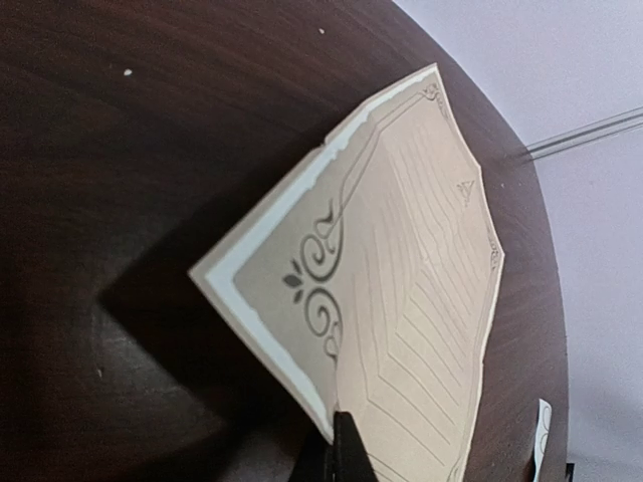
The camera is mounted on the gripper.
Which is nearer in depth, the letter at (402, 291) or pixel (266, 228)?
The nearer one is pixel (266, 228).
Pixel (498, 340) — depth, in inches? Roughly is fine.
It's 10 inches away.
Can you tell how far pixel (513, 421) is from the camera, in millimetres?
Maybe 257 millimetres.
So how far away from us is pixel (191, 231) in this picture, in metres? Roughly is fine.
It's roughly 0.10 metres from the lens.
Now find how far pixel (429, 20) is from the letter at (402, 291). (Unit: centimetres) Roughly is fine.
~35 centimetres
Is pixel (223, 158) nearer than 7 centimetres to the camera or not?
No
